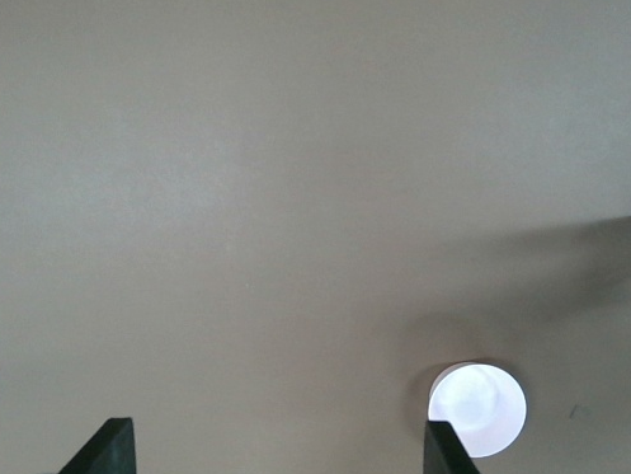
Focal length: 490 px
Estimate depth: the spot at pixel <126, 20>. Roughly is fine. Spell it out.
six hundred millimetres
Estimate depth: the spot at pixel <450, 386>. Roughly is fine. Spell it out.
six hundred eighteen millimetres
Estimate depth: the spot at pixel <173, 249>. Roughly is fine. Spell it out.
six hundred twenty millimetres
